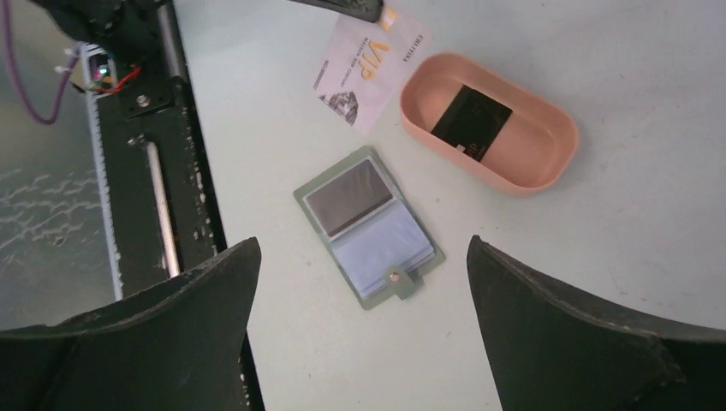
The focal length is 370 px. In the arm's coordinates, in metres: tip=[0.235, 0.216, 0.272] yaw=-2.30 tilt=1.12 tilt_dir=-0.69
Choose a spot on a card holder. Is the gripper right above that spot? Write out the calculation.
Card holder: at (384, 250)
Where the gripper would land: (385, 273)
Offset right in the picture ~ -0.001 m
Offset up in the picture ~ 0.026 m
Picture right, in the arm's axes = (cos(yaw), sin(yaw)) = (cos(-2.30), sin(-2.30)) = (-0.666, -0.746)
Picture up, in the arm's axes = (-sin(yaw), cos(yaw)) = (0.746, -0.666)
Move = offset right * picture right + offset up * picture up = -0.001 * (-0.666, -0.746) + 0.026 * (0.746, -0.666) = (0.020, -0.017) m
Target = tip + move = (0.235, 0.216) + (0.020, -0.017) = (0.255, 0.199) m
Length of the move = sqrt(0.020**2 + (-0.017)**2) = 0.026 m
Lined up (within 0.02 m)? 0.026 >= 0.02, so no
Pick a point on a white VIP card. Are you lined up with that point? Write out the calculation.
White VIP card: at (374, 53)
Where the gripper would land: (385, 273)
Offset right in the picture ~ 0.003 m
Offset up in the picture ~ 0.122 m
Picture right, in the arm's axes = (cos(yaw), sin(yaw)) = (cos(-2.30), sin(-2.30)) = (-0.666, -0.746)
Picture up, in the arm's axes = (-sin(yaw), cos(yaw)) = (0.746, -0.666)
Move = offset right * picture right + offset up * picture up = 0.003 * (-0.666, -0.746) + 0.122 * (0.746, -0.666) = (0.089, -0.083) m
Target = tip + move = (0.235, 0.216) + (0.089, -0.083) = (0.324, 0.133) m
Length of the move = sqrt(0.089**2 + (-0.083)**2) = 0.122 m
Lined up (within 0.02 m)? 0.122 >= 0.02, so no
